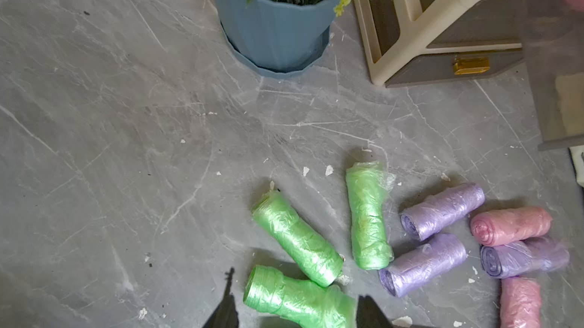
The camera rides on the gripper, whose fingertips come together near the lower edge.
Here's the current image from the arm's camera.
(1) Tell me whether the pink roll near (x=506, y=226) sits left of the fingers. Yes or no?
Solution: No
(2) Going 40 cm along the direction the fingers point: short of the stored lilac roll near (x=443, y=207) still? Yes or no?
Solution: No
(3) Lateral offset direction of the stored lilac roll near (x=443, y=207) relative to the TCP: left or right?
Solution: Right
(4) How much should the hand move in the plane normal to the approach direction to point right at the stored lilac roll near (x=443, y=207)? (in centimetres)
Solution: 17.5 cm right, then 8.4 cm down
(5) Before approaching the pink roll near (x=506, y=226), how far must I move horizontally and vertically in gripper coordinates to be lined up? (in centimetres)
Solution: 26.1 cm right, then 11.3 cm down
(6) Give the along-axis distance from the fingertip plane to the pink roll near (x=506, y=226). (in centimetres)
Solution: Approx. 18.3 cm
